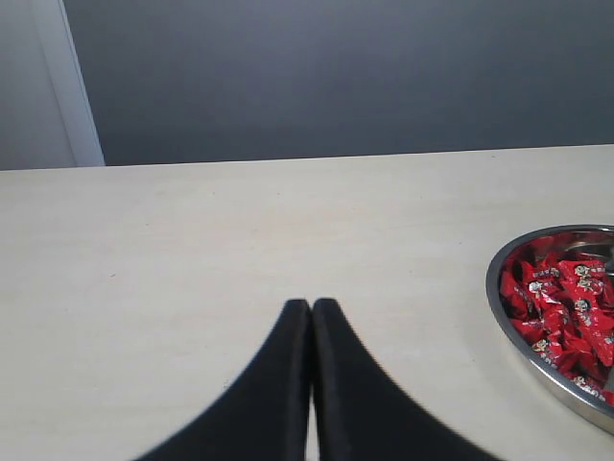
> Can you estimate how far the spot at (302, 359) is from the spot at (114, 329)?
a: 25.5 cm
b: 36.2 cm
b
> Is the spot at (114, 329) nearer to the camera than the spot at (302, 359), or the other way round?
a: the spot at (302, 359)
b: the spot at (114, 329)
a
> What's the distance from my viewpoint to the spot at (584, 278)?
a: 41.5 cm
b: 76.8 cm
a
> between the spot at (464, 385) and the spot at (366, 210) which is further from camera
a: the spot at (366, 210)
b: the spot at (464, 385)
a
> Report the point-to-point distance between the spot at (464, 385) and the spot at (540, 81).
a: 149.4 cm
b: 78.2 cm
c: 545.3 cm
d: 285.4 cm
b
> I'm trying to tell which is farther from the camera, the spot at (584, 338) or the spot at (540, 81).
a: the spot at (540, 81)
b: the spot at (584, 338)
a
